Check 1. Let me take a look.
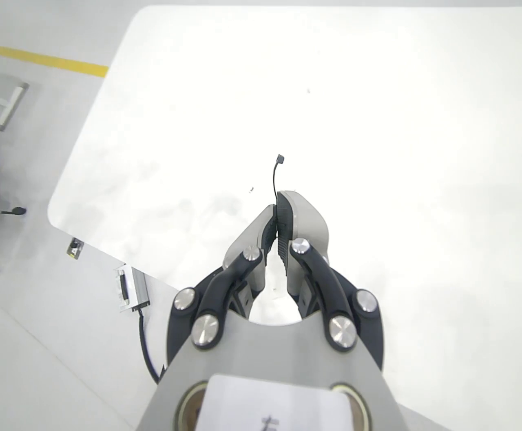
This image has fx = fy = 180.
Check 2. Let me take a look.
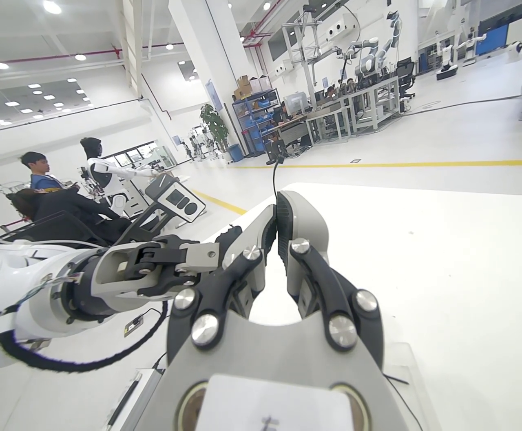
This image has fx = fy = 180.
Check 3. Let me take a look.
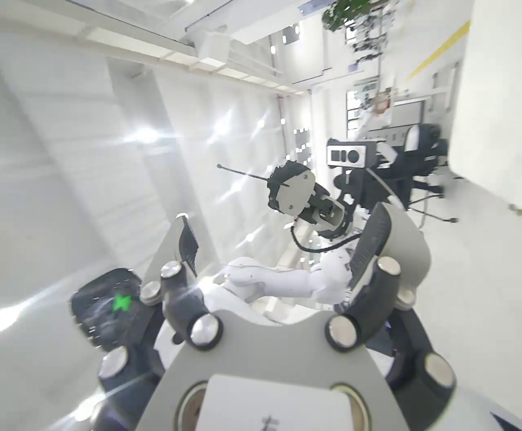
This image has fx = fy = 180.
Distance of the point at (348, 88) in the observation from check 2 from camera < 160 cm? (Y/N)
N
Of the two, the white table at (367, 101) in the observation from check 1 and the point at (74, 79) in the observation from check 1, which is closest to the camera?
The white table at (367, 101) in the observation from check 1 is nearer.
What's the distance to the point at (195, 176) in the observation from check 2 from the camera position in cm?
Looks like 540.8 cm.
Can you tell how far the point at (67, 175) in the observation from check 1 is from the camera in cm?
43.4 cm or so.
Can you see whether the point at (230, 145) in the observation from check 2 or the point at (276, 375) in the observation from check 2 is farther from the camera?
The point at (230, 145) in the observation from check 2, I'd say.
